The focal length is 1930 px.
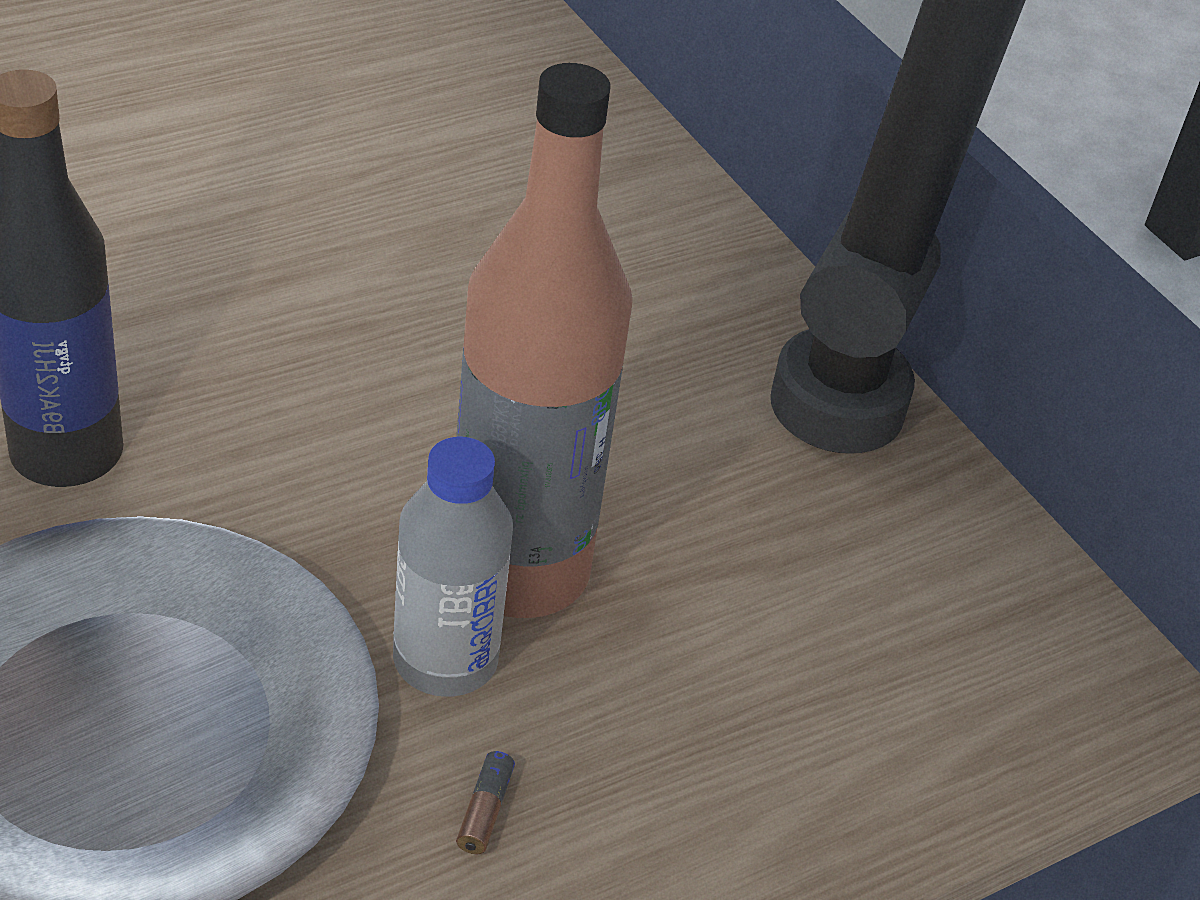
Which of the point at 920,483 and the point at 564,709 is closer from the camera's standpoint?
the point at 564,709

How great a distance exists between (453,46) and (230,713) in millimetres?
601

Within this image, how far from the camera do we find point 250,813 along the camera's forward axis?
0.878 meters

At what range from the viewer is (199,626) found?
3.141 ft

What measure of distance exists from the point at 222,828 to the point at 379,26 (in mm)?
680

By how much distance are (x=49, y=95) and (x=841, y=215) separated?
1.644 ft

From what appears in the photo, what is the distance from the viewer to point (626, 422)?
1.101 metres

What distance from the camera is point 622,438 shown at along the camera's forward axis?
3.580 ft

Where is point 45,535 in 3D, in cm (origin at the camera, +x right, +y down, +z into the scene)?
(-27.9, 4.3, 96.9)

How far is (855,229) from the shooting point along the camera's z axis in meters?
1.019

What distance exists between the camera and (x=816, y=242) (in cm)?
121.3

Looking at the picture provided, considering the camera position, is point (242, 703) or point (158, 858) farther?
point (242, 703)

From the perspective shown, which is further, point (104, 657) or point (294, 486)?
point (294, 486)

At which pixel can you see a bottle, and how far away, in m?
(550,349), 0.859 m

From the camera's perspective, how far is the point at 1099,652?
101.5cm

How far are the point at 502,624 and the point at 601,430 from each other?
4.34 inches

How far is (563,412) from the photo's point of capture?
2.915ft

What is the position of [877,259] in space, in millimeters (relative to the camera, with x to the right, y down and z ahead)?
(147, -101, 1019)
